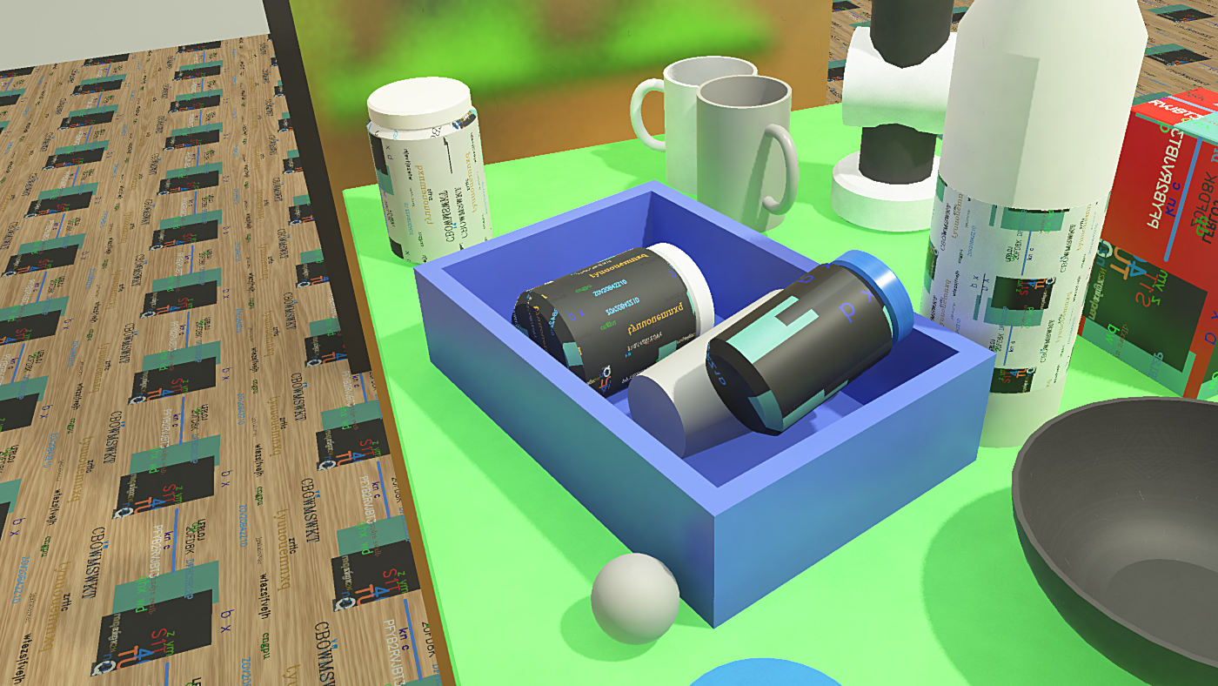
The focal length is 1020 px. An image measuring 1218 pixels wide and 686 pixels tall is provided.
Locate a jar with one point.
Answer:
[429,167]

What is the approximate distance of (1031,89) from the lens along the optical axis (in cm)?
48.3

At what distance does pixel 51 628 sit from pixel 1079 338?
5.772 feet

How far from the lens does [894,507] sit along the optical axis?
1.824 ft

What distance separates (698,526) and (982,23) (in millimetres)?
279

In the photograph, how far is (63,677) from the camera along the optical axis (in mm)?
1684

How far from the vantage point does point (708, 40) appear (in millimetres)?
1118

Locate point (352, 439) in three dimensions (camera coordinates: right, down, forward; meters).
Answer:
(-0.547, 0.205, 2.173)

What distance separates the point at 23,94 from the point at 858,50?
172.36 inches

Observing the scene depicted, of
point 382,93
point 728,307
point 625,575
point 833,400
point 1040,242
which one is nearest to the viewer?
point 625,575

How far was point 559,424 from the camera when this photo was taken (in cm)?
56.1

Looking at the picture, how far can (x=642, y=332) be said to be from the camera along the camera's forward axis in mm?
616

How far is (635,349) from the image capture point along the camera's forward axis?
61.5 centimetres

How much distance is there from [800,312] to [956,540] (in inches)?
5.89

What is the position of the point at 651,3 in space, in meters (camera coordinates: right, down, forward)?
(0.045, -0.359, 1.076)

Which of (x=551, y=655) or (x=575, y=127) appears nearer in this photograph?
(x=551, y=655)

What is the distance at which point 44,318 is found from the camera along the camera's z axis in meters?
2.668

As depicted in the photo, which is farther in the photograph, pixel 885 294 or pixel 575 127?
pixel 575 127
